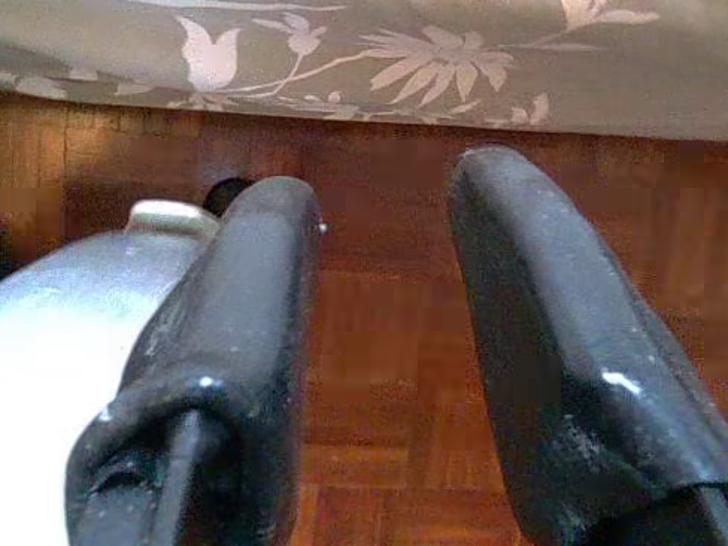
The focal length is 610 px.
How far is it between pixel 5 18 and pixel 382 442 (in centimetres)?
61.5

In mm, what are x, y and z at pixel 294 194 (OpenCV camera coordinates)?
(-10, -11, 84)

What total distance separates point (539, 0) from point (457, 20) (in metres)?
0.03

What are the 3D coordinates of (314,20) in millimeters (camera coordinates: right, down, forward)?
(-22, -109, 251)

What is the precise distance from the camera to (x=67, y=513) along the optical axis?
6.4cm

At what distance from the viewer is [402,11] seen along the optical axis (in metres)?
0.24

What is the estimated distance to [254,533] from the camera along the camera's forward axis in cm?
6.7

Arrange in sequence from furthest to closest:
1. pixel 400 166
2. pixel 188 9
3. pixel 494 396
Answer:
1. pixel 400 166
2. pixel 188 9
3. pixel 494 396

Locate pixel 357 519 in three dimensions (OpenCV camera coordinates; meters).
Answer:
(-0.009, 0.315, 0.766)

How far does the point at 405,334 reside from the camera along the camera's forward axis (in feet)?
2.32

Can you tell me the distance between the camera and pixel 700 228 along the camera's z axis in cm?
72.8

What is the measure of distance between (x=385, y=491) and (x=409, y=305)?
24.7cm

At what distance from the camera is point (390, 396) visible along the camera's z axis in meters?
0.73

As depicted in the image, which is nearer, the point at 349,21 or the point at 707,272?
the point at 349,21

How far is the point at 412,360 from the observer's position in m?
0.72

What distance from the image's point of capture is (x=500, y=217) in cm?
7.5

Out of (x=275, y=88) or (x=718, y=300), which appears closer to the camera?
(x=275, y=88)

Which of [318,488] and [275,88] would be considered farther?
[318,488]

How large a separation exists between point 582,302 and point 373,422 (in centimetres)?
70.0

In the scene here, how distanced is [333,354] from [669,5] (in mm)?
547

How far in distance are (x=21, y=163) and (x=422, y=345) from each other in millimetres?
485

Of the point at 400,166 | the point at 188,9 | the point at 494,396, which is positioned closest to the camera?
the point at 494,396

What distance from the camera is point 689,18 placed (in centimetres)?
24.0
